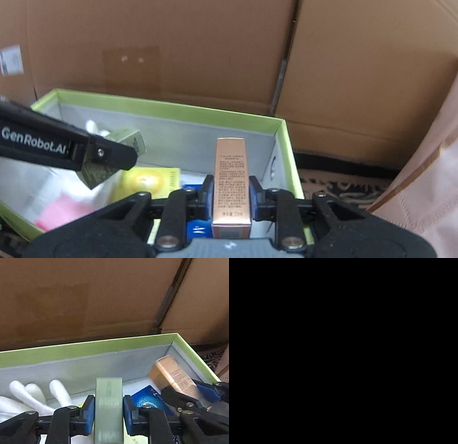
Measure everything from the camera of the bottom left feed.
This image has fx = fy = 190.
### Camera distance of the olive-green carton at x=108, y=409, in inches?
5 inches

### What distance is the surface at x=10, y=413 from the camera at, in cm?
15 centimeters

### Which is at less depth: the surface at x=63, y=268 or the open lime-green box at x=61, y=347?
The surface at x=63, y=268

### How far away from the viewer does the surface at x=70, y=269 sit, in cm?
15 centimeters

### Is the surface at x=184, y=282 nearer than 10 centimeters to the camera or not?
No

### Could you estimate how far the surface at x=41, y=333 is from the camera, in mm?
173 millimeters

